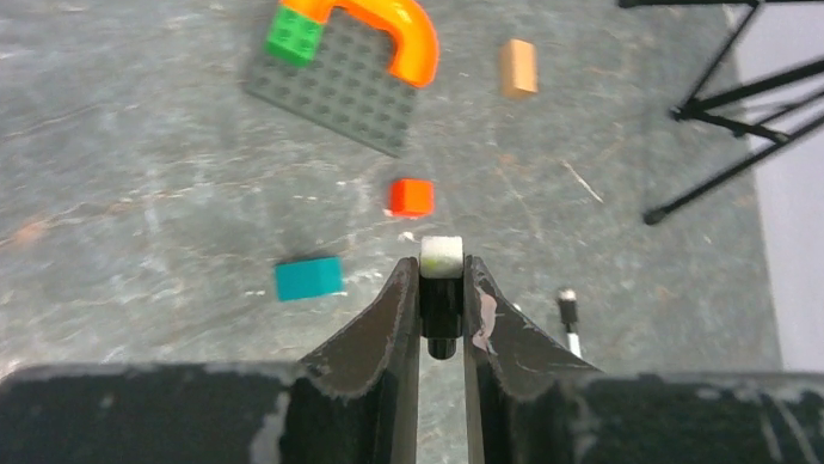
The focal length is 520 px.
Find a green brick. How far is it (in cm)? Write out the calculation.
Pixel: (290, 43)
Opposite edges: (270, 26), (316, 48)
Size in pixels = √((316 - 270)² + (48 - 26)²) = 51 px
True size ≈ 3.4 cm
Depth = focal length · true size / size in pixels = 520 · 3.4 / 51 = 34.7 cm
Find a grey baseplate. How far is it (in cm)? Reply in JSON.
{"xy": [340, 91], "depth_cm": 40.0}
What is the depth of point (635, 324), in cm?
55.8
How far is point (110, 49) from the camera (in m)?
0.327
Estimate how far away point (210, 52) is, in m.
0.361
